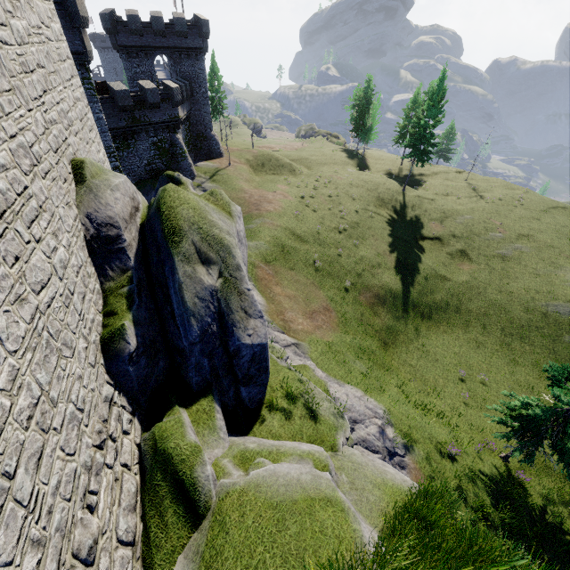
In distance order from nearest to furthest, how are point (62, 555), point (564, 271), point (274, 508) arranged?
point (62, 555) < point (274, 508) < point (564, 271)

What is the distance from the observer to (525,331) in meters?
25.8

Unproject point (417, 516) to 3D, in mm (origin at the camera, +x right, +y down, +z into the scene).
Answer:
(3225, 5635, 6949)

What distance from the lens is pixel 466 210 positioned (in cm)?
4041

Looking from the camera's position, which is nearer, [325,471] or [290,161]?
[325,471]

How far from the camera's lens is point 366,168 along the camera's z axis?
5322 centimetres

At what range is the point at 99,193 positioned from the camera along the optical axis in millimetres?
7816

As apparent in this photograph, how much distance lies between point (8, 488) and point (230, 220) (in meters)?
9.09

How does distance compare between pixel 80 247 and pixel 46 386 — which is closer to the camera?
pixel 46 386

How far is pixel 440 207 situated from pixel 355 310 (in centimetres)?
2580

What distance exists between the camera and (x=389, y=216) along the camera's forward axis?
38.8 meters

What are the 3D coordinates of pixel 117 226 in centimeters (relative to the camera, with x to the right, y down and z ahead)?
(-474, -165, 805)

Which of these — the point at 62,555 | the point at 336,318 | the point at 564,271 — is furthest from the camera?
the point at 564,271

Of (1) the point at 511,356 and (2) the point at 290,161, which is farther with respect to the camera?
(2) the point at 290,161

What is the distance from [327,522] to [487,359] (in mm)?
25207

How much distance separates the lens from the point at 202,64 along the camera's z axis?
1471 inches

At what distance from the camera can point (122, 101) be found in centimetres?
2719

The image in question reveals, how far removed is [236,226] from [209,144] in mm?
37432

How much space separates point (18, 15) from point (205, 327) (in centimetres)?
821

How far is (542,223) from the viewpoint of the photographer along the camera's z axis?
37438 mm

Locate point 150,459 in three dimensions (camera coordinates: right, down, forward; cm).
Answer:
(-302, 390, 639)

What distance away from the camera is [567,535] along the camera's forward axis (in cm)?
1381

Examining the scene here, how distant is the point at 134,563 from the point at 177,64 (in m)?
47.0
